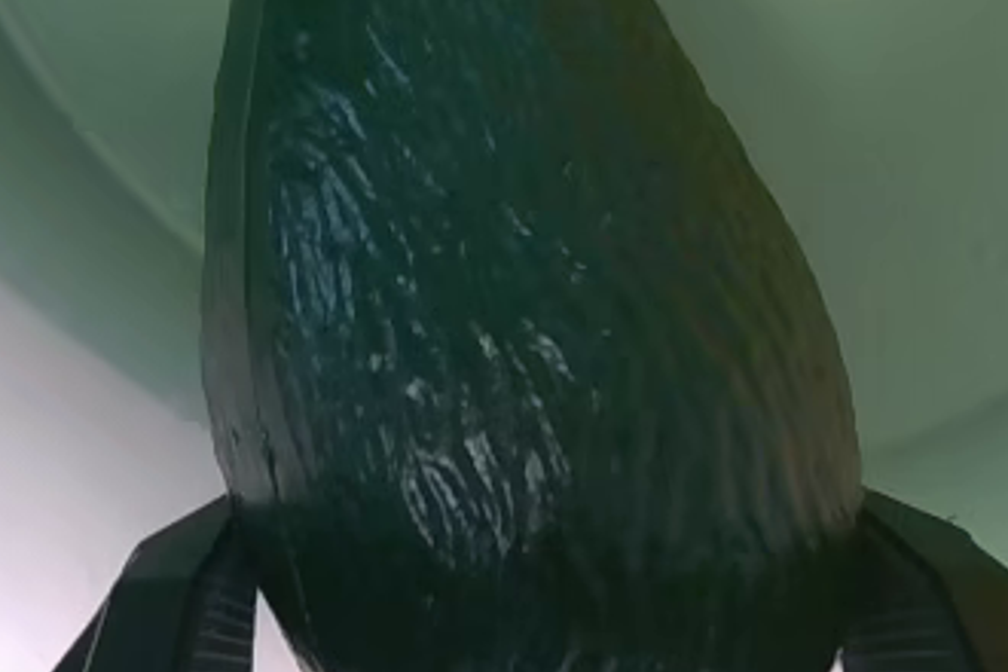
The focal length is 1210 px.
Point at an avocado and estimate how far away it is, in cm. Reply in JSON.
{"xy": [529, 395], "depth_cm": 9.5}
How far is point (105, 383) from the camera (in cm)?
15.1
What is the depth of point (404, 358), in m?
0.097
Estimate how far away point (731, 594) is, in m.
0.101
